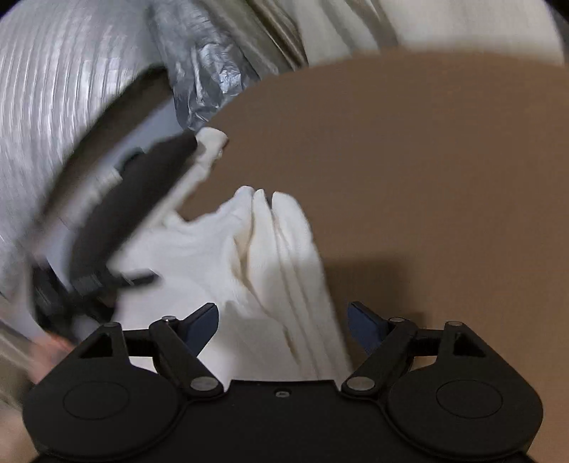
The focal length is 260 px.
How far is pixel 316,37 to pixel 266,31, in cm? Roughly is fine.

About 49 cm apart.

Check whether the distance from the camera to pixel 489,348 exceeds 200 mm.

No.

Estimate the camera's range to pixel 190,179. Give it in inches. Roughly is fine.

Looks like 17 in.

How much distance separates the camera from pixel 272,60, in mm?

1009 mm from the camera.

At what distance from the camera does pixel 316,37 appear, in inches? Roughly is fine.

The depth is 25 in.

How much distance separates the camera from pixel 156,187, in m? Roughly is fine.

I'd estimate 0.40 m.

